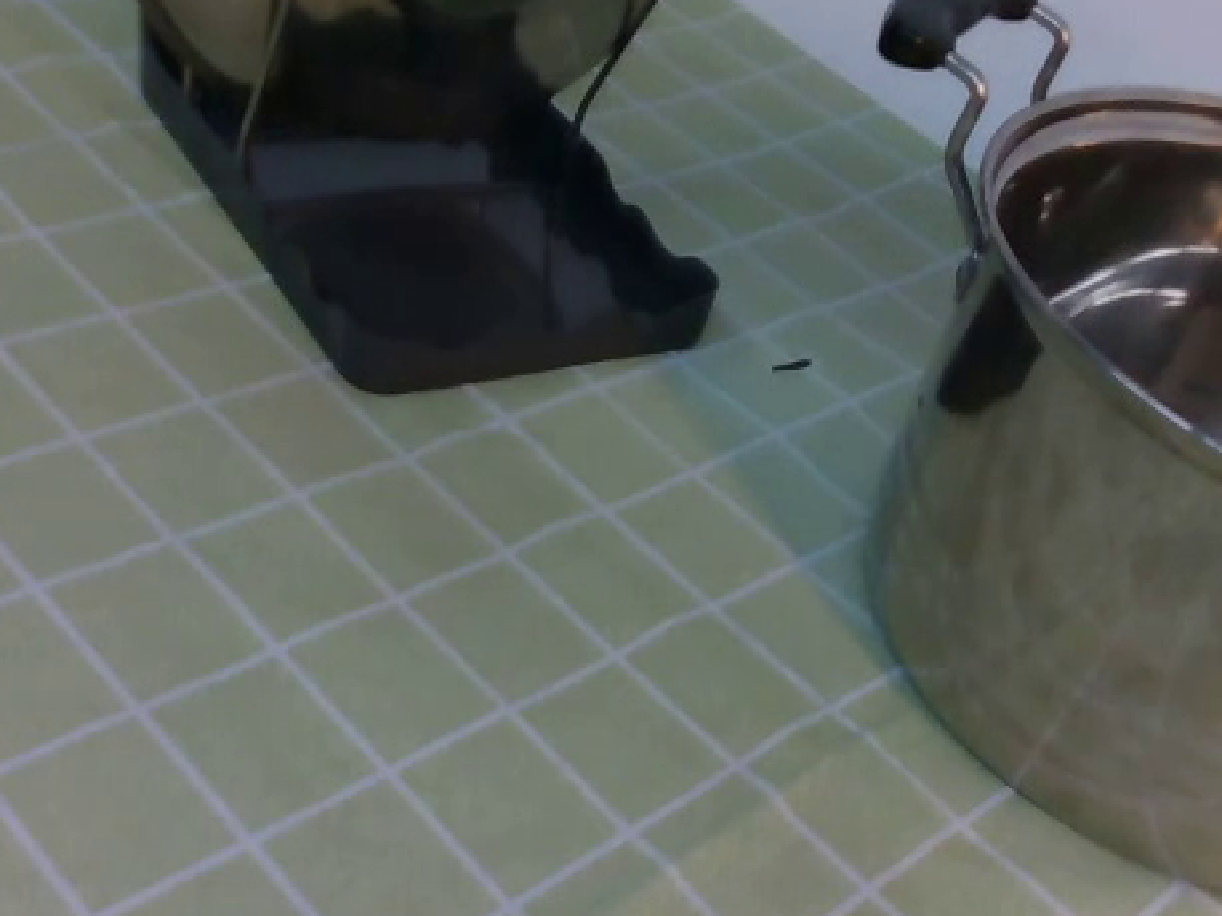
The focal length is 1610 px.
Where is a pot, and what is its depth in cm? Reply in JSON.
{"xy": [1175, 536], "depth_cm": 39.0}
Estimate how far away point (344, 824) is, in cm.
39.8
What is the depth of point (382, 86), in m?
0.572
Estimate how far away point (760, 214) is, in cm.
66.0
